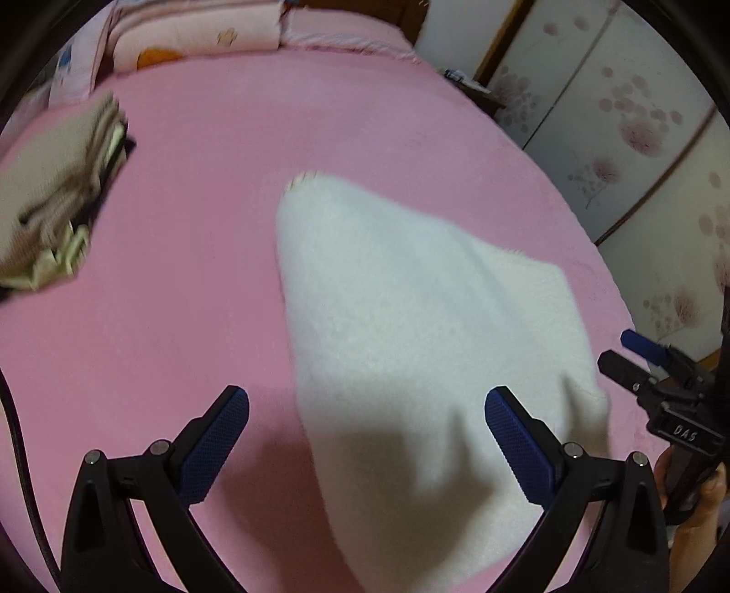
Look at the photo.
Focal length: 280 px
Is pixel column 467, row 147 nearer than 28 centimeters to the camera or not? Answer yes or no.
No.
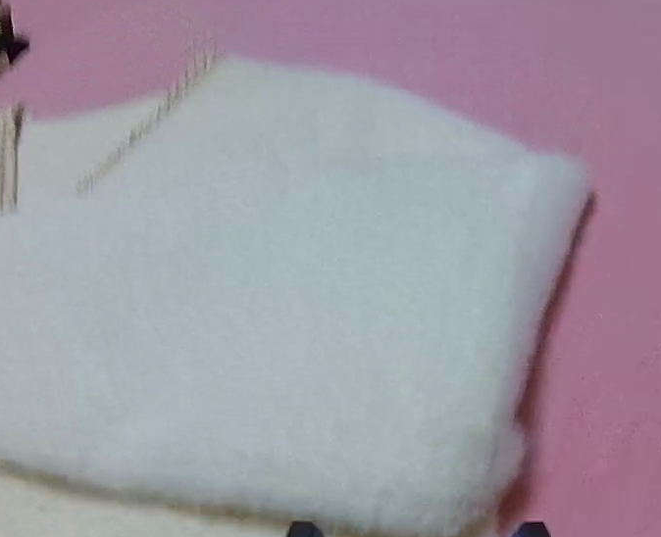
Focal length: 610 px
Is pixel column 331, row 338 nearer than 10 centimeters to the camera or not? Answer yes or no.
No.
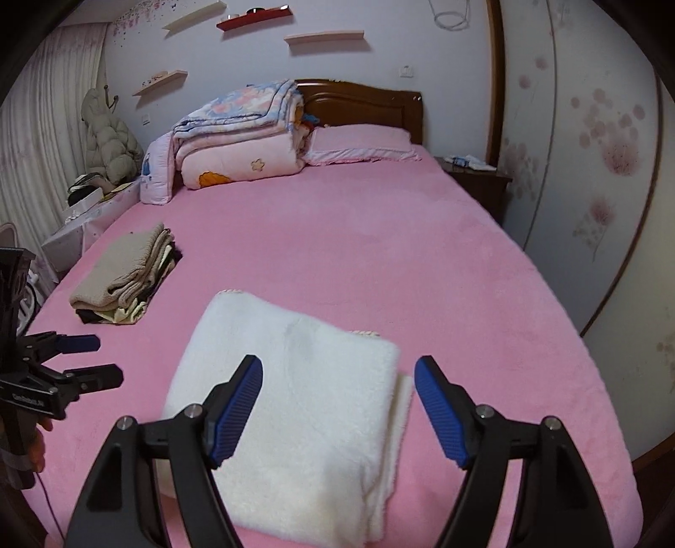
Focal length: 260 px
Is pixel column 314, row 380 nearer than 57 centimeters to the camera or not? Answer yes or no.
Yes.
